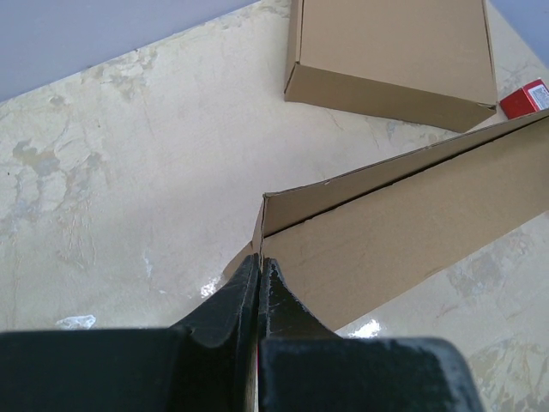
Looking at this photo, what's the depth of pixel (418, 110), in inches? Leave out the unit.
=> 16.9
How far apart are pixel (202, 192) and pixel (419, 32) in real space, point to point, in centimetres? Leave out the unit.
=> 33.5
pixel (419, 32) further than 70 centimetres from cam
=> nope
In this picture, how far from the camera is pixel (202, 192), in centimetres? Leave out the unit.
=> 36.9
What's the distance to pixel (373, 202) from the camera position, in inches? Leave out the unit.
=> 8.3
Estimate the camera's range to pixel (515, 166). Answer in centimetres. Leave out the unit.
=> 24.3
